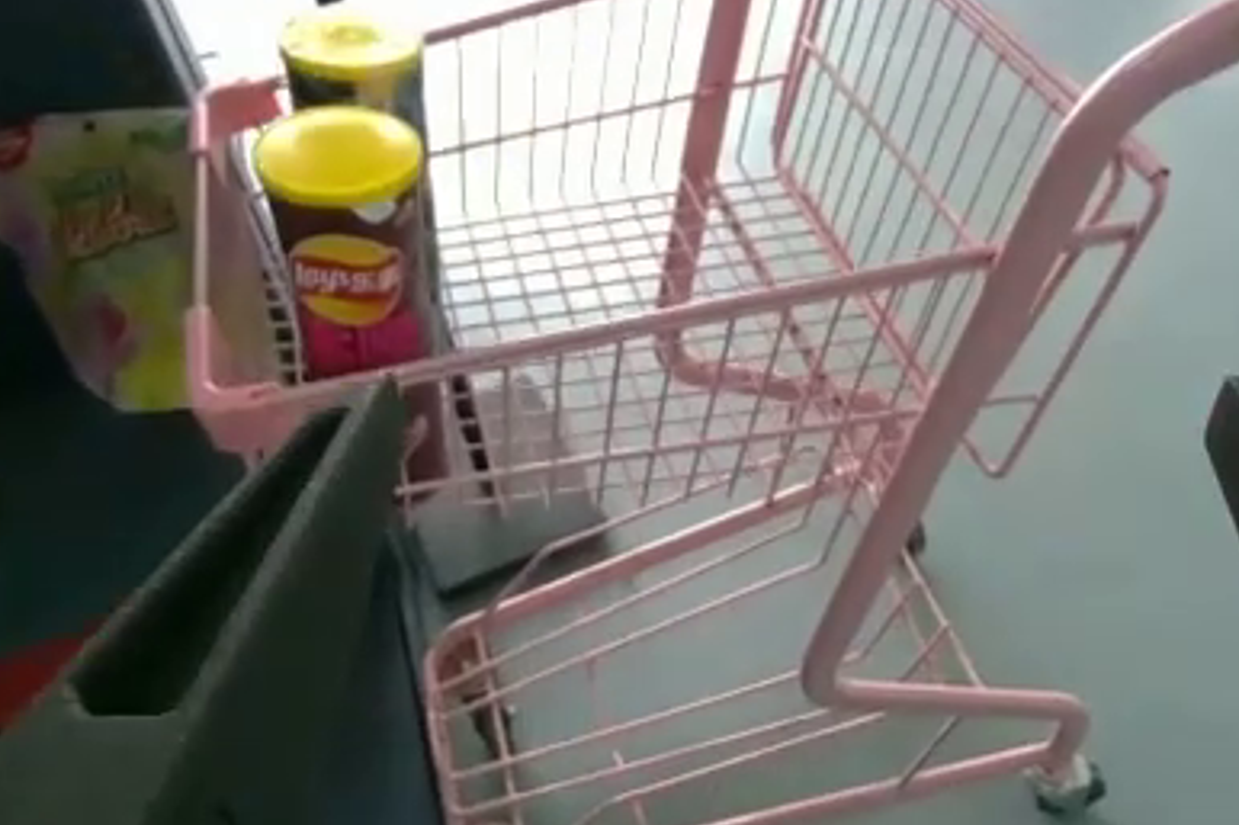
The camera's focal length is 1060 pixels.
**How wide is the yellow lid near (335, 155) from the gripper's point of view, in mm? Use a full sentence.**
The breadth of the yellow lid near (335, 155) is about 67 millimetres.

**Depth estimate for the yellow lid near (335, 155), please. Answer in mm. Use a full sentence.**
The picture puts the yellow lid near (335, 155) at a depth of 436 millimetres.

